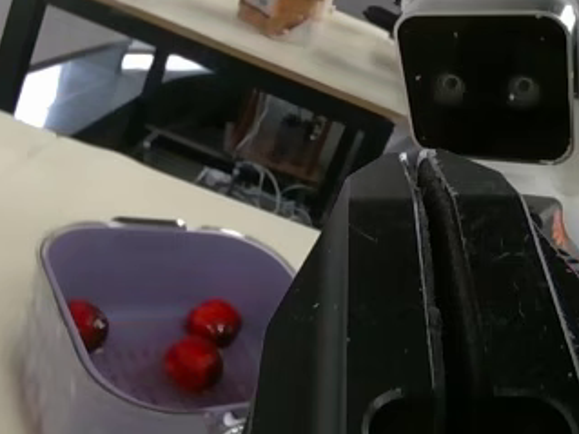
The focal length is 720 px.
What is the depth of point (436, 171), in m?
0.082
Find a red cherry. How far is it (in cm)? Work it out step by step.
Pixel: (191, 362)
Edge pixels: (174, 344), (214, 384)
Span in pixels = √((214 − 174)² + (384 − 344)²) = 57 px
Actual span ≈ 3.1 cm
Depth = focal length × actual span / span in pixels = 720 × 3.1 / 57 = 39.2 cm
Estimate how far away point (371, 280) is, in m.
0.065
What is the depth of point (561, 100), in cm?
16.8
